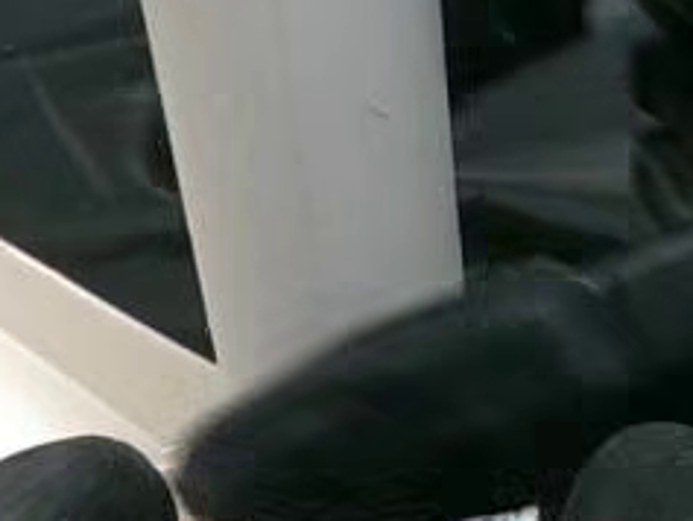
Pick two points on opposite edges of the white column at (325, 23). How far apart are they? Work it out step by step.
Physical size: about 3.3 cm
Opposite edges: (155, 55), (437, 3)
Size in pixels = sqrt((437 - 155)^2 + (55 - 3)^2) = 287 px
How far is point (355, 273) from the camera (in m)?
0.147
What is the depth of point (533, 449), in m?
0.123
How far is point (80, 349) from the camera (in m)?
0.244
